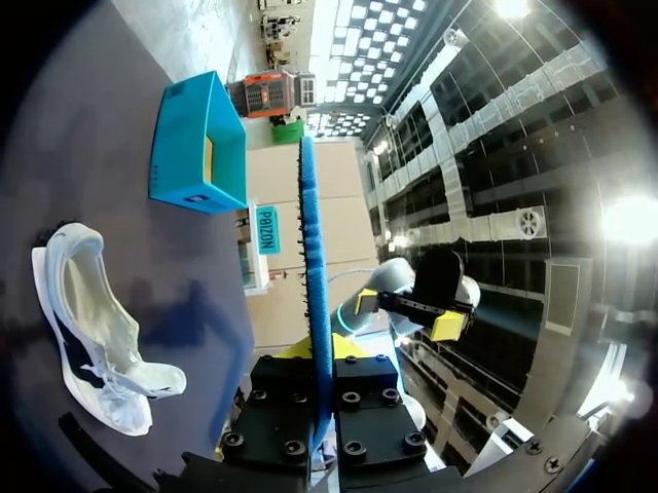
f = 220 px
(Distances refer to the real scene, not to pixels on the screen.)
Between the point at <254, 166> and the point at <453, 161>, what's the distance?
Approx. 4.84 m
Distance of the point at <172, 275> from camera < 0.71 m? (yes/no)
Yes
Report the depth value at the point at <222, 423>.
Approx. 0.44 m
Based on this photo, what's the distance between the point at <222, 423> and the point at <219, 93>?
Approx. 0.94 m
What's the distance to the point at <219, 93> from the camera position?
Approx. 0.41 m
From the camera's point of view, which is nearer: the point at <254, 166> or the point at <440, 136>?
The point at <254, 166>
